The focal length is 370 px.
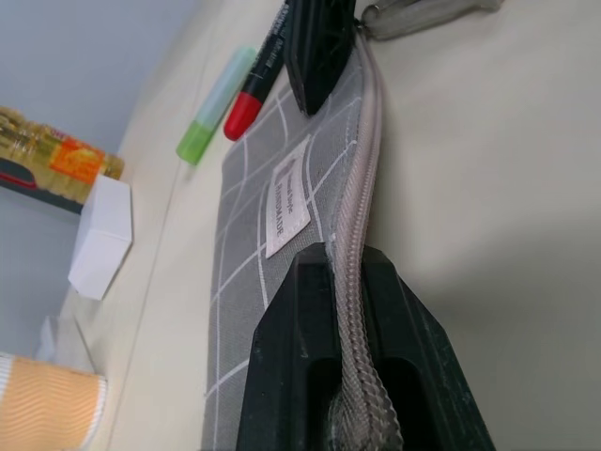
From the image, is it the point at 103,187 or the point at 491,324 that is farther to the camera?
the point at 103,187

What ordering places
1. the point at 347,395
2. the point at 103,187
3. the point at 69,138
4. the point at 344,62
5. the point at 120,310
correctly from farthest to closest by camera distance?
the point at 69,138
the point at 103,187
the point at 120,310
the point at 344,62
the point at 347,395

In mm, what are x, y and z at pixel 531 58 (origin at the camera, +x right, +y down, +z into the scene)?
(68, -50, 109)

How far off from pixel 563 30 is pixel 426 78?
44mm

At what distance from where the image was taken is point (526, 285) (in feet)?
0.291

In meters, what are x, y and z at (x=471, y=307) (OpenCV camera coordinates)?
(0.044, 0.021, 0.096)

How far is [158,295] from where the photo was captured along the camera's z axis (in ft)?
0.943

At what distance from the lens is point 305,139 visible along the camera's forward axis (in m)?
0.168

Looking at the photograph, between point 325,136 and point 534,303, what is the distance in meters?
0.088

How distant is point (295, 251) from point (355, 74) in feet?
0.274

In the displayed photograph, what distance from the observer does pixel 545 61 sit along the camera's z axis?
0.346 feet

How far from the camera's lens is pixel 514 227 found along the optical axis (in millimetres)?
96

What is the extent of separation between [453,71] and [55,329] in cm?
46.5

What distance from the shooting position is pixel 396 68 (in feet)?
0.511

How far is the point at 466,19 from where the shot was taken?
0.136m

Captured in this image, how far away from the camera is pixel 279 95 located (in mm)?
237

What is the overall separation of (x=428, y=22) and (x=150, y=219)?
1.044 ft

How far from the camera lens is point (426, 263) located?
0.109 metres

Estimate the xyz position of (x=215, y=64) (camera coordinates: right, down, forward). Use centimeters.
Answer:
(-9.4, -18.1, 41.8)

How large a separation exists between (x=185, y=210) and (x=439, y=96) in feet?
0.767

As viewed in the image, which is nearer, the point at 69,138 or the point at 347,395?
the point at 347,395

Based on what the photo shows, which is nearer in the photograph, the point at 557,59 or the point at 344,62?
the point at 557,59

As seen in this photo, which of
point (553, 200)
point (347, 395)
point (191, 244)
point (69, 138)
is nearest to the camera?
point (347, 395)
